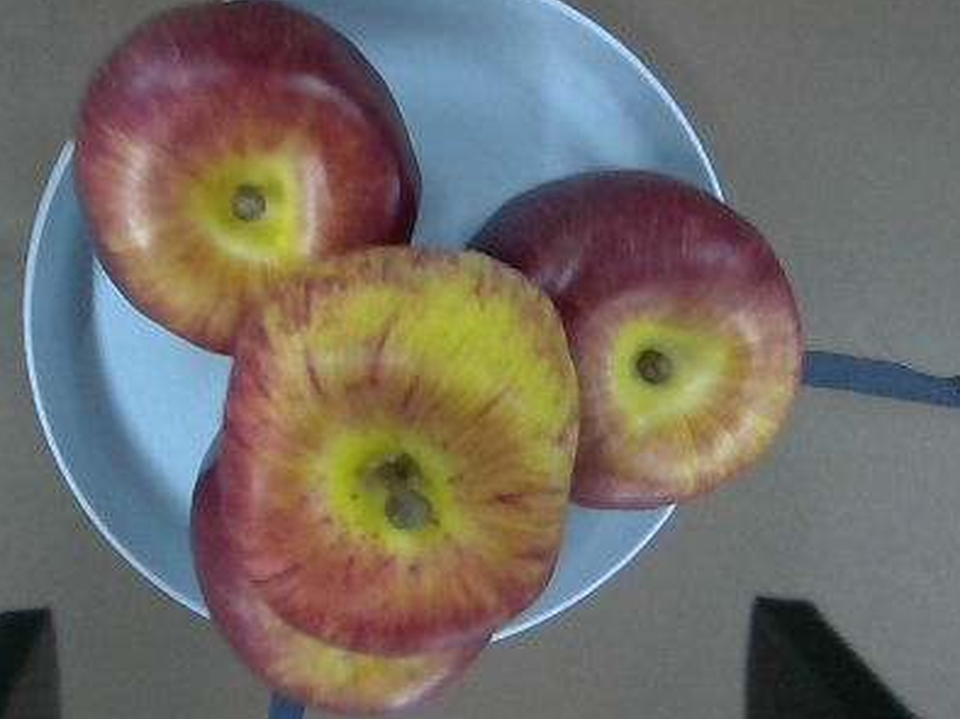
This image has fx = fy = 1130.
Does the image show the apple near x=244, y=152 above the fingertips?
yes

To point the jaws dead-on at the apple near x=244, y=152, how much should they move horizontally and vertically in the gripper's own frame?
2.5 cm to the left and 6.3 cm up

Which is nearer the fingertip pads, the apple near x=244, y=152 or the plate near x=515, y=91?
the apple

